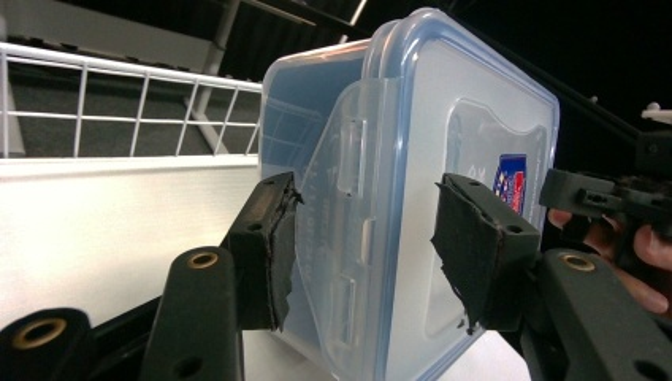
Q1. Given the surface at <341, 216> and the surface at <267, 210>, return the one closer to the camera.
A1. The surface at <267, 210>.

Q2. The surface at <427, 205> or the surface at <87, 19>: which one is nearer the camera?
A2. The surface at <427, 205>.

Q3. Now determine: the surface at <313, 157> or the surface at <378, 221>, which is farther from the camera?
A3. The surface at <313, 157>.

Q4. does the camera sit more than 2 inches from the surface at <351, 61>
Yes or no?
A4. Yes.

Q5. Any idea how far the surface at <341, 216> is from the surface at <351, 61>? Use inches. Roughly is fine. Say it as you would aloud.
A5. Two inches.

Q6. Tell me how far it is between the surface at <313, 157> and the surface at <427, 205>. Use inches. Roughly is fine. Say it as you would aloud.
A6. Two inches.

